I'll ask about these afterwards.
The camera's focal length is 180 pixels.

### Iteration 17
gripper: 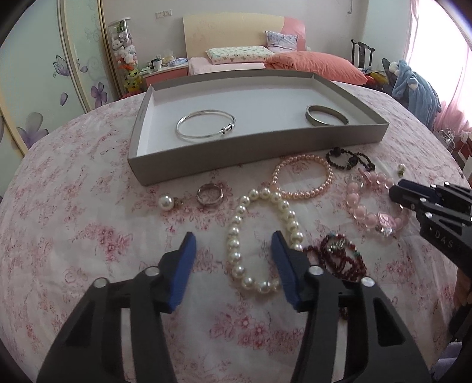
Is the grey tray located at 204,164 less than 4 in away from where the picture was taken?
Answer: Nope
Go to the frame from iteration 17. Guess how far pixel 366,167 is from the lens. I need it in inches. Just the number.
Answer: 6.7
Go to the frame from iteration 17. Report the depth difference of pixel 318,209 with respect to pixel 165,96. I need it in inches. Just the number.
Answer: -4.9

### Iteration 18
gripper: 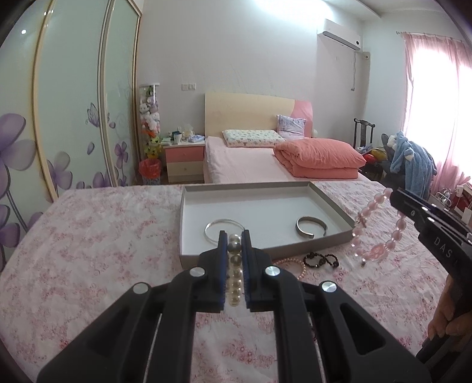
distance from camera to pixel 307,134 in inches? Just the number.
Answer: 93.1

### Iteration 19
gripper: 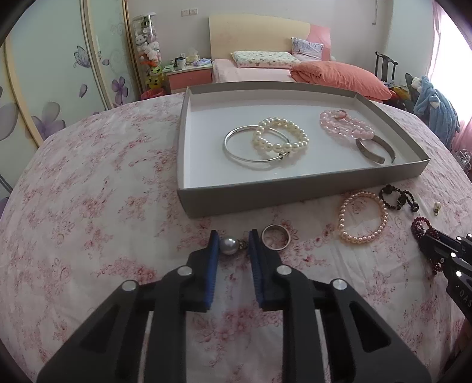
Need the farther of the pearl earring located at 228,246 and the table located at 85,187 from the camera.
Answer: table
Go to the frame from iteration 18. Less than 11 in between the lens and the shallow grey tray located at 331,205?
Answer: Nope
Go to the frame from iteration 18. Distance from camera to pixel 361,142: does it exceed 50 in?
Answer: Yep
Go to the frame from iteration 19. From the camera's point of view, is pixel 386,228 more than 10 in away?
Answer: Nope
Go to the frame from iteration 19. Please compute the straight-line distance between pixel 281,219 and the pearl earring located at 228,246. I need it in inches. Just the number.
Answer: 1.9
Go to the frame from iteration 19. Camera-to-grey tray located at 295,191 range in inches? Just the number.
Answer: 5.2
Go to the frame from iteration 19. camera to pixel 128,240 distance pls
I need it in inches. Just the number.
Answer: 5.0
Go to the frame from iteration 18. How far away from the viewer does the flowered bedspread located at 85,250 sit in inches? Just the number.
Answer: 9.5
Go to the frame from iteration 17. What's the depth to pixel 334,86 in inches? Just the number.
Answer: 10.6
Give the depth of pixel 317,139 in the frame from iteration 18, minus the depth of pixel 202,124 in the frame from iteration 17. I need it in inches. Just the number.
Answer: 48.9
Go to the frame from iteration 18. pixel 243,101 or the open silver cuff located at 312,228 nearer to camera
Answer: open silver cuff located at 312,228
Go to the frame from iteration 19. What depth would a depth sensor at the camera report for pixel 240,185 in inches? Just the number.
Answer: 4.6
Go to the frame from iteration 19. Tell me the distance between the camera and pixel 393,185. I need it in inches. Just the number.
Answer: 6.3
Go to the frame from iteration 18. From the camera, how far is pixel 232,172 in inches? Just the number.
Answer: 53.2
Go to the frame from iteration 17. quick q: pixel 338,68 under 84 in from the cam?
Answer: Yep
